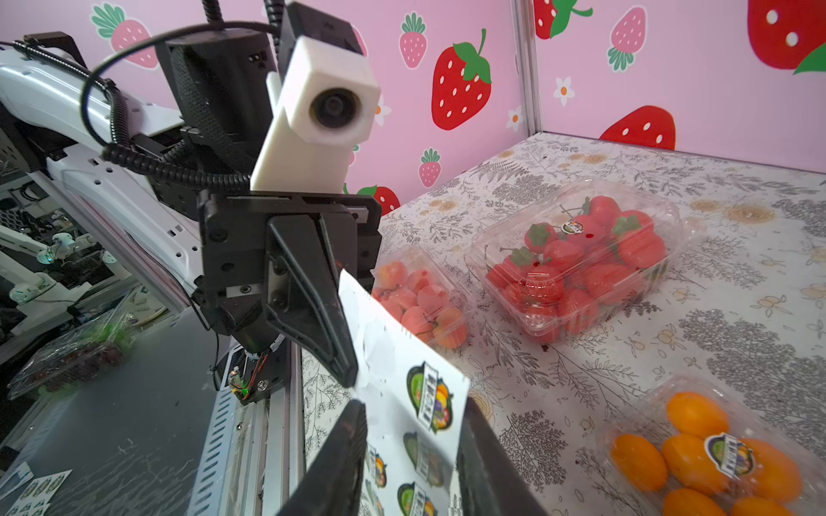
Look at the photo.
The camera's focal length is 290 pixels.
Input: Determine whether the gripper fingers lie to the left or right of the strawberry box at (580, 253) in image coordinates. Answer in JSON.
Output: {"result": "left"}
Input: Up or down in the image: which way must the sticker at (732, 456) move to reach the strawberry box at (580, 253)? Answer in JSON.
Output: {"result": "up"}
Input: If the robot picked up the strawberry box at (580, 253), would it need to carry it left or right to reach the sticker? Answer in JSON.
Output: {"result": "right"}
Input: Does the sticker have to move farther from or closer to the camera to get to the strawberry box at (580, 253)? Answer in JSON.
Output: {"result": "farther"}
